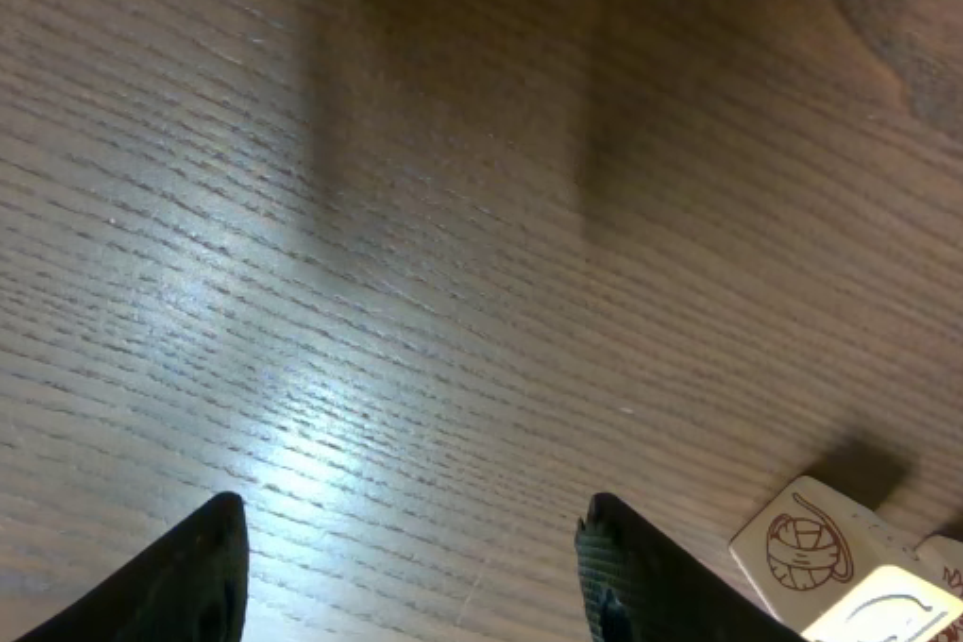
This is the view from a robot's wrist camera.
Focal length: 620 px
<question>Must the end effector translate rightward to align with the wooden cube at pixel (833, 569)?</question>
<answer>yep</answer>
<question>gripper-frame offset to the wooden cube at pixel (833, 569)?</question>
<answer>right 10.0 cm; down 4.4 cm; forward 3.0 cm</answer>
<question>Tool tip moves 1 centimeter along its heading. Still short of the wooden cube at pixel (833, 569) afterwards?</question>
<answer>yep</answer>
